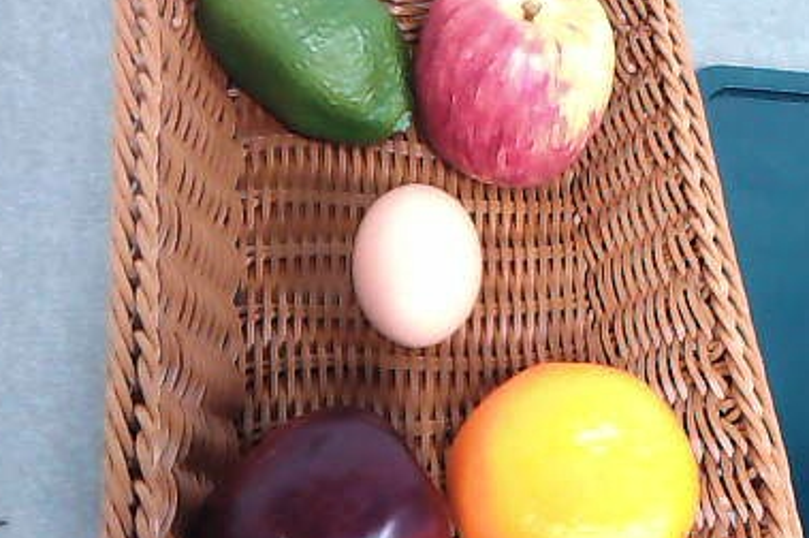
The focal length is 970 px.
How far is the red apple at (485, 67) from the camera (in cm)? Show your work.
Real size ≈ 6.8 cm
Endpoints: (417, 53), (609, 94)
Size in pixels = √((609 - 417)² + (94 - 53)²) = 196 px
Distance = focal length · real size / size in pixels = 970 · 6.8 / 196 = 33.7 cm
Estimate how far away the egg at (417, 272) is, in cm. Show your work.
Real size ≈ 5.6 cm
Endpoints: (417, 184), (417, 346)
Size in pixels = 346 - 184 = 162 px
Distance = focal length · real size / size in pixels = 970 · 5.6 / 162 = 33.5 cm
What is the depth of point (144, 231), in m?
0.276
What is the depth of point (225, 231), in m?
0.329
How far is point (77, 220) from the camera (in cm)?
34.0
